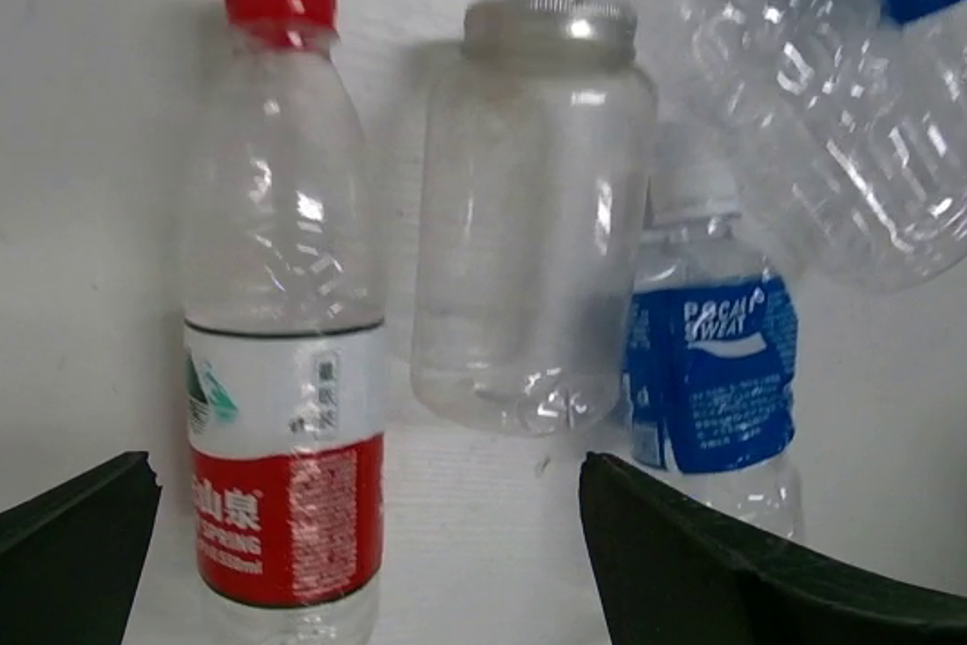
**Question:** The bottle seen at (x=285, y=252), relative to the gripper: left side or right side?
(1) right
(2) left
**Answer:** (2) left

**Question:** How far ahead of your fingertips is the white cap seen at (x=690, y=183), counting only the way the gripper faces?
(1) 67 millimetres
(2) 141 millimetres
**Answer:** (2) 141 millimetres

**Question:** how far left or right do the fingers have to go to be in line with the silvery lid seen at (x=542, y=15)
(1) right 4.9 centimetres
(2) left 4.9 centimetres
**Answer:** (1) right 4.9 centimetres

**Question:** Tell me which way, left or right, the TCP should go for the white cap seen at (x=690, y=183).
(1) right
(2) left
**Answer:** (1) right

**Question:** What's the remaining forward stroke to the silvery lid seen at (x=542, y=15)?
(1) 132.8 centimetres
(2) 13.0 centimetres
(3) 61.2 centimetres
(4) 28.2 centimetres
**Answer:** (2) 13.0 centimetres

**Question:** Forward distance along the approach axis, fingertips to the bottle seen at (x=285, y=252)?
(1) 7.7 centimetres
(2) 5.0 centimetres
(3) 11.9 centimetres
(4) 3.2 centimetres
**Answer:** (1) 7.7 centimetres

